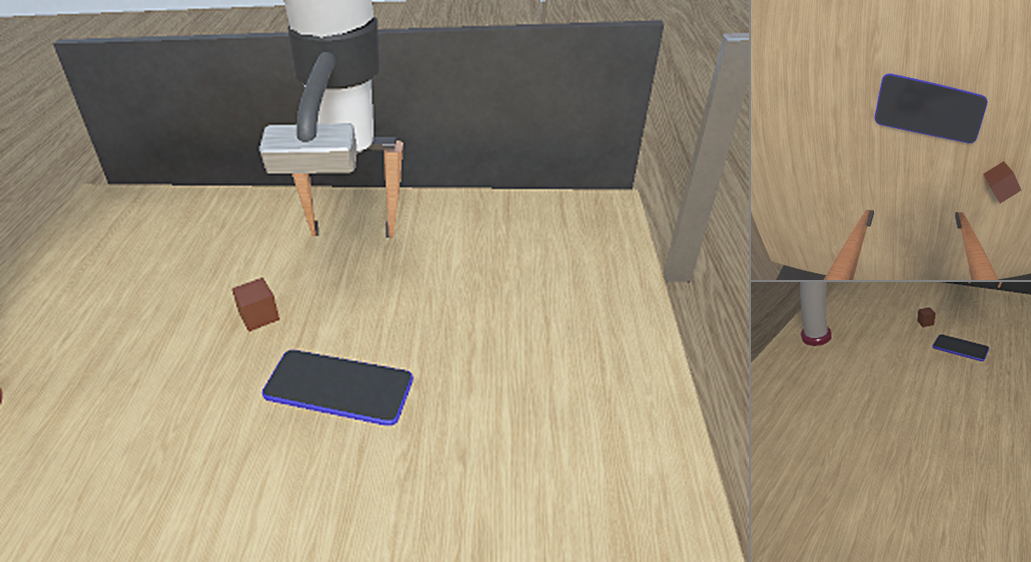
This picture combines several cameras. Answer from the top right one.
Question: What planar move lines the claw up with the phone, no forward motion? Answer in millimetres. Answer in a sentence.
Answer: To aim the arm at the phone, jog it 19 mm right and 55 mm up.

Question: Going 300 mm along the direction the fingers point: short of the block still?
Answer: no

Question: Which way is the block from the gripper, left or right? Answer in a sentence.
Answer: The side of the gripper that the block is on is the right.

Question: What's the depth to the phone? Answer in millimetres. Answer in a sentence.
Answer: From the viewpoint of this photo, the phone is 318 mm away.

